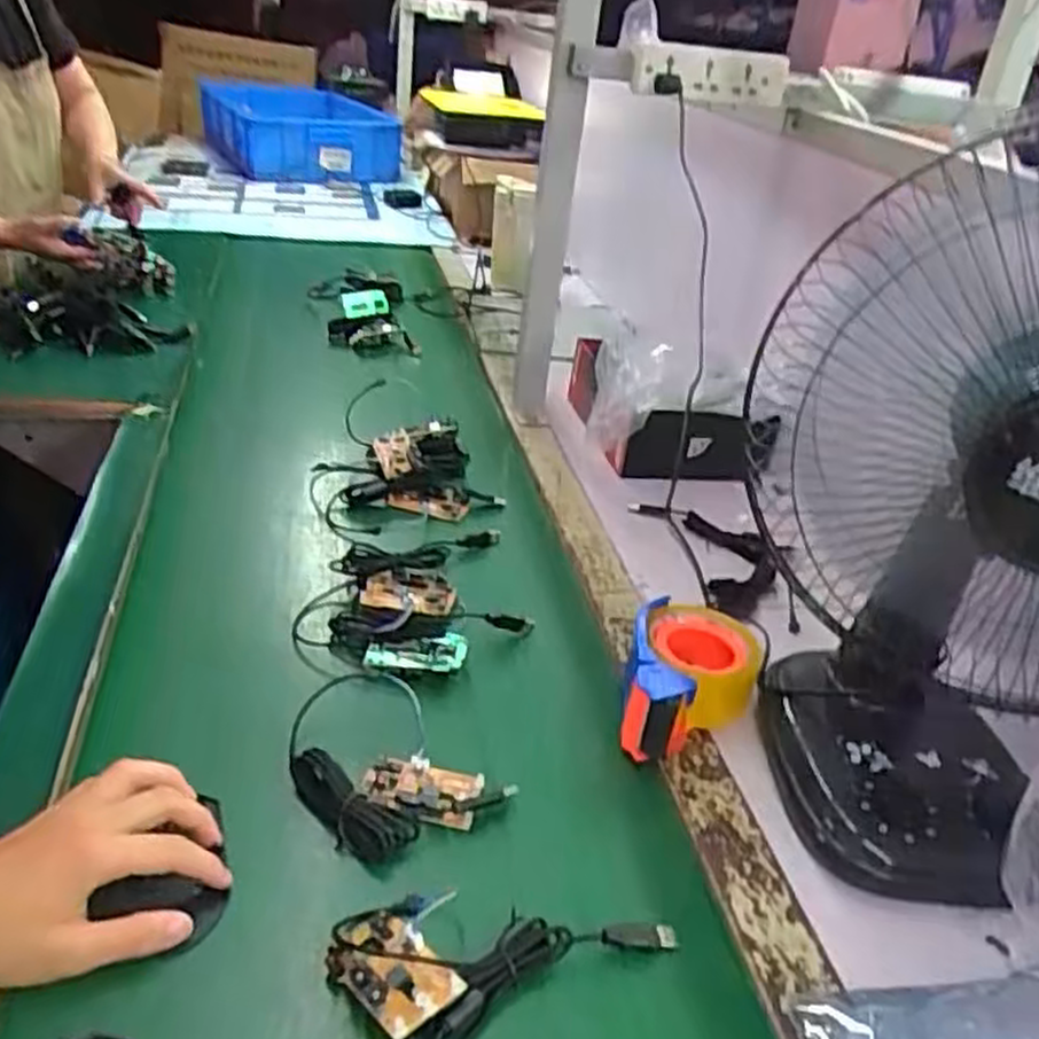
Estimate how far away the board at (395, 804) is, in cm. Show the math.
Opposite edges: (323, 685), (473, 826)
Physical span ≈ 14.1 cm
Apparent span = √((473 − 323)² + (826 − 685)²) = 206 px
Focal length ≈ 910 px
Distance = focal length × physical span / apparent span = 910 × 14.1 / 206 = 62.3 cm
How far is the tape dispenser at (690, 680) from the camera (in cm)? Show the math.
Opposite edges: (663, 597), (662, 759)
Physical span ≈ 12.5 cm
Apparent span = √((663 − 662)² + (759 − 597)²) = 162 px
Distance = focal length × physical span / apparent span = 910 × 12.5 / 162 = 70.2 cm
